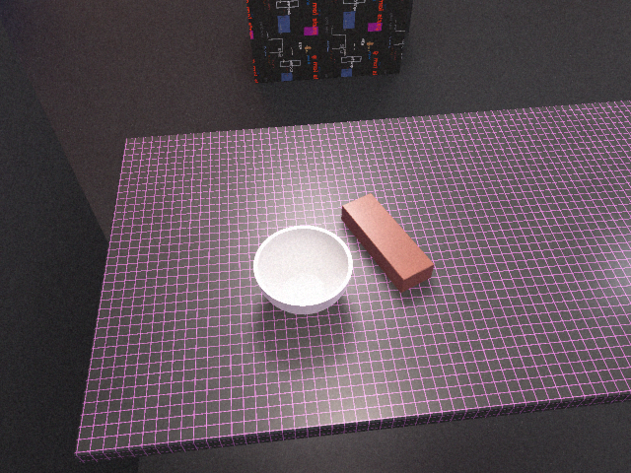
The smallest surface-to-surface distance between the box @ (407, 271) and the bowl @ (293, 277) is 5.3 cm.
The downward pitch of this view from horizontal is 51 deg.
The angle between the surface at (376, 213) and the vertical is 90 deg.
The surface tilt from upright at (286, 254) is 31 deg.
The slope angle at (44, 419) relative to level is 90 deg.
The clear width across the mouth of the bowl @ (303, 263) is 11.5 cm.
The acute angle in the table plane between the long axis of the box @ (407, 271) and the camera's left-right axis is 60 deg.
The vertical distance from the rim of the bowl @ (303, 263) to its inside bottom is 5.9 cm.
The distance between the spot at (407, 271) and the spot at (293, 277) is 15.4 cm.
